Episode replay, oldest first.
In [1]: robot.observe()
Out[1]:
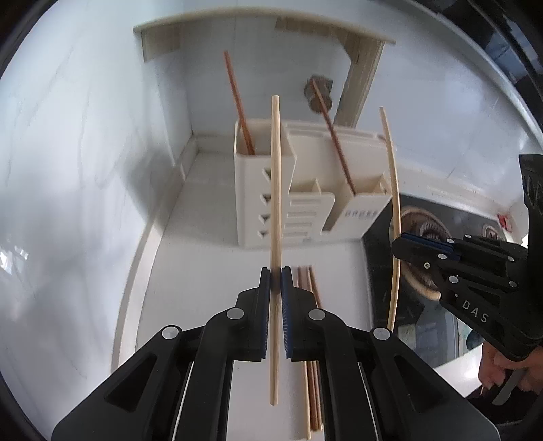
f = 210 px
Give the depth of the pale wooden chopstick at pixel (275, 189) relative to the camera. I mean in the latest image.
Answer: 0.134 m
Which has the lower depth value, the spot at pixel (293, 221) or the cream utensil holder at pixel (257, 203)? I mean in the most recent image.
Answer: The cream utensil holder at pixel (257, 203)
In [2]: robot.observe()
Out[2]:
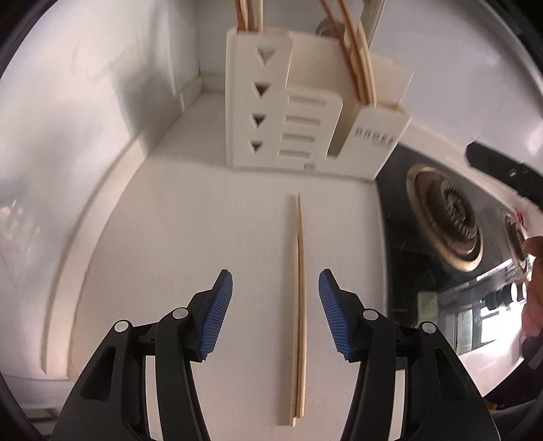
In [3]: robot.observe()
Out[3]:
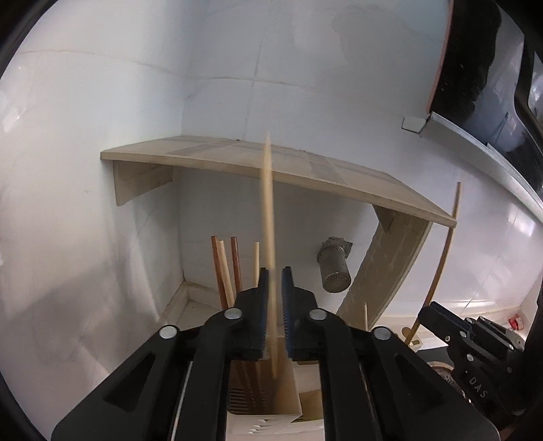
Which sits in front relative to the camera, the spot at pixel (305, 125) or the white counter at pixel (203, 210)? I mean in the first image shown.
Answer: The spot at pixel (305, 125)
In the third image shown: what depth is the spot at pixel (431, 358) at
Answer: 0.286 m
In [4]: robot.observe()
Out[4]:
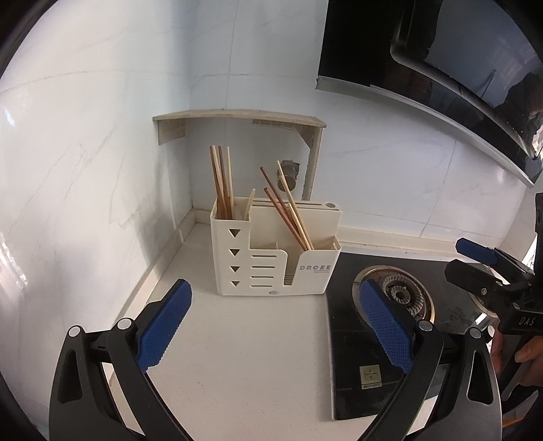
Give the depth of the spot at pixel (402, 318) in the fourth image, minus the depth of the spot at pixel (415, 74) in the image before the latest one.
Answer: -0.131 m
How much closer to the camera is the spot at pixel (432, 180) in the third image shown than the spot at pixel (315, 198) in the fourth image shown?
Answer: 0.268 m
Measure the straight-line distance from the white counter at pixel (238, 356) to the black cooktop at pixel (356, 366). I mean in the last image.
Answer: 0.196 m
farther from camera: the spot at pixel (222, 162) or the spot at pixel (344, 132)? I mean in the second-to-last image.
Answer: The spot at pixel (344, 132)
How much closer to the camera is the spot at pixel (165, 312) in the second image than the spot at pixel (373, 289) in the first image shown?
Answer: 0.123 m
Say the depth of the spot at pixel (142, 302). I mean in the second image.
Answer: 0.163 m
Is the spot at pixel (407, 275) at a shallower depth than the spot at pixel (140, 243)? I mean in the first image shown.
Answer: Nope
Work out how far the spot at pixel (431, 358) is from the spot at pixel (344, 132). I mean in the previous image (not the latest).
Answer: 0.484 m
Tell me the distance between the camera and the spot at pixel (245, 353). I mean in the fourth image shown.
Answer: 0.284 m
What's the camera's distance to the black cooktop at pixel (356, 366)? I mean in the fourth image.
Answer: 0.268 m
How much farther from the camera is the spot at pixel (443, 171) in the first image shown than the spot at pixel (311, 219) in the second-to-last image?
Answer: 0.102 m
